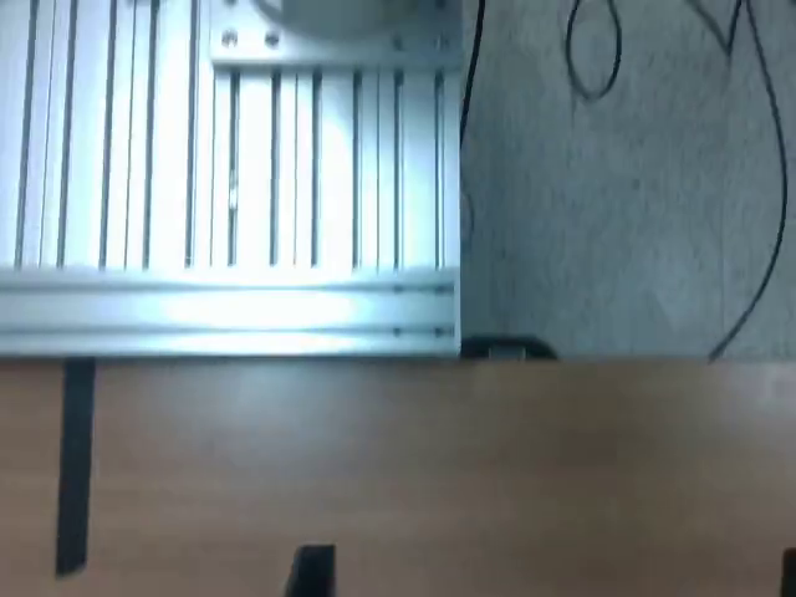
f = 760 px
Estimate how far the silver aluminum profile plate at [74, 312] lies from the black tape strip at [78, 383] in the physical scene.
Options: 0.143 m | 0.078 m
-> 0.078 m
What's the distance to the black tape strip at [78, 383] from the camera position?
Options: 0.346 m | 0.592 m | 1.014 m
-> 0.592 m
